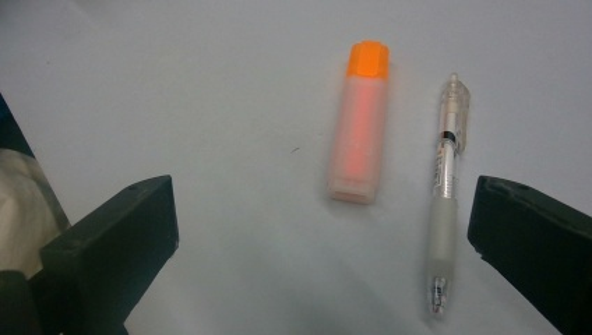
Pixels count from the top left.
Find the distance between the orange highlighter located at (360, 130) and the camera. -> 164 mm.
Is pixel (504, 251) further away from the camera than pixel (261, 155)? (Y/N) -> N.
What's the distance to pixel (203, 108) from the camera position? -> About 202 mm from the camera.
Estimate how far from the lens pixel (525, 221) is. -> Depth: 73 mm.
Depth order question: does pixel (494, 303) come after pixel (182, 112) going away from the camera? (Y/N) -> N.
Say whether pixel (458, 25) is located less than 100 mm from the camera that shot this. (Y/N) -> N.
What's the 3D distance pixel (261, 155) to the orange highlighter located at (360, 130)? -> Somewhere around 58 mm.
